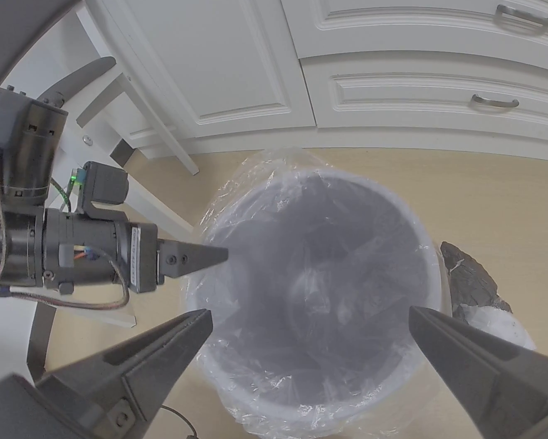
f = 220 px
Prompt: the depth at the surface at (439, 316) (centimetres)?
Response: about 6.7 cm

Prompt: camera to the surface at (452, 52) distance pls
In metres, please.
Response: about 0.219 m

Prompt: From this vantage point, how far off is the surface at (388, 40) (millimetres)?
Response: about 249 mm

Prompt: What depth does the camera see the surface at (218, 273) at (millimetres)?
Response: about 226 mm

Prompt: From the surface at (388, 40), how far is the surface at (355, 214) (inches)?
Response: about 11.9 in

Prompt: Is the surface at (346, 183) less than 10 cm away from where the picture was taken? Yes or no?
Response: no

